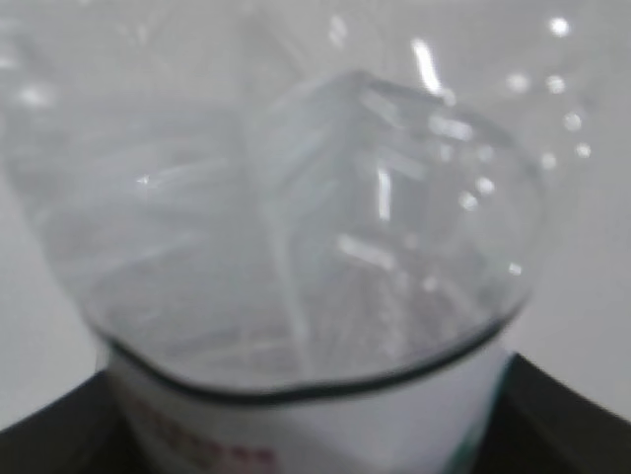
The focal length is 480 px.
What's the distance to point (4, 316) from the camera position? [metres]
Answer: Point (4, 316) sits about 0.31 metres away.
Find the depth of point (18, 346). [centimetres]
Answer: Roughly 31 centimetres from the viewpoint.
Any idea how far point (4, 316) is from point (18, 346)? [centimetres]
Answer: Roughly 2 centimetres in a straight line.
